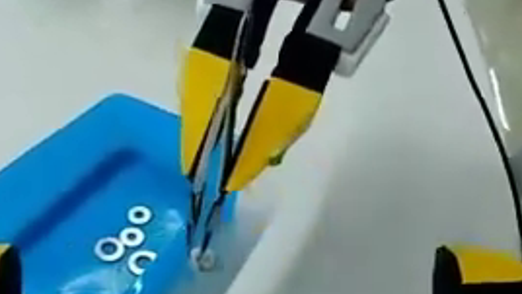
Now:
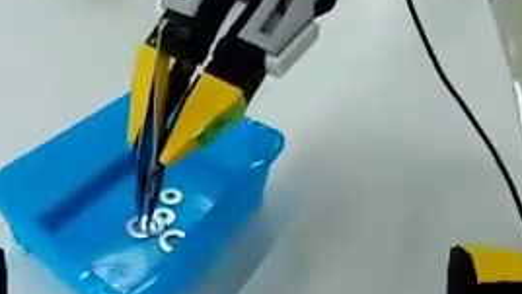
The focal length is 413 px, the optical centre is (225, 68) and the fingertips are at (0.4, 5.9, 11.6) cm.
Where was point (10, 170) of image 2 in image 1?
out of view
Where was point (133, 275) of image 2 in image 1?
out of view
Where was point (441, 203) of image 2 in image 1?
[432, 205]
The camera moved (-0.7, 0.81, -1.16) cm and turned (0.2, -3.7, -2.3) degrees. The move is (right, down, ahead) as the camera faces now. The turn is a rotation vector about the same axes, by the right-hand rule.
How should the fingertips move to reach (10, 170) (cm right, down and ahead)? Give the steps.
Same point in image 1: out of view, so can't triangulate
Estimated depth ≈ 22.3 cm
Right of the camera ≈ -13.2 cm
Down from the camera ≈ 6.3 cm
From the fingertips = (right, down, depth) - fingertips = (-13.2, 6.3, 22.3) - (0.4, 5.9, 11.6) = (-13.6, 0.4, 10.7) cm
Between the fingers? no
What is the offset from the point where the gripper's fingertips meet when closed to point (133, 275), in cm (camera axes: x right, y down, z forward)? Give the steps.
Same point in image 1: out of view, so can't triangulate
Estimated depth ≈ 22.4 cm
Right of the camera ≈ -5.6 cm
Down from the camera ≈ 12.6 cm
From the fingertips = (right, down, depth) - fingertips = (-5.6, 12.6, 22.4) - (0.4, 5.9, 11.6) = (-6.0, 6.7, 10.8) cm
Between the fingers? no
